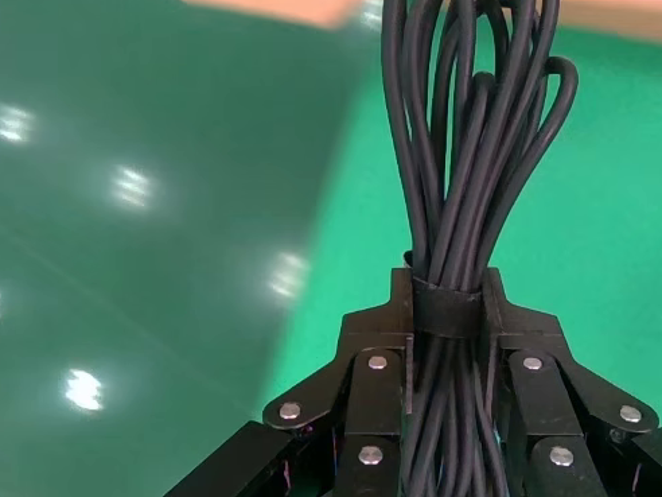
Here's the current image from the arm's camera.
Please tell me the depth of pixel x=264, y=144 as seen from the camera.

Its depth is about 17.2 inches.

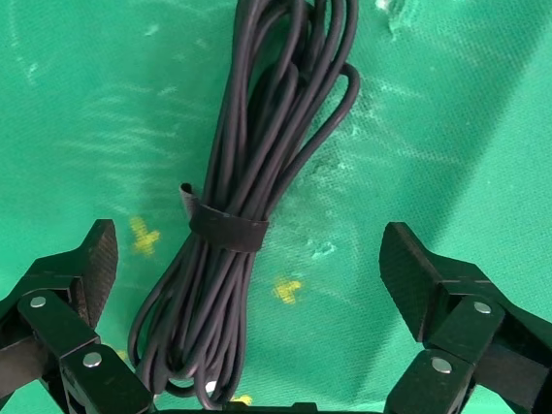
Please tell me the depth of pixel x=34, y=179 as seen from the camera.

Its depth is about 6.2 inches.

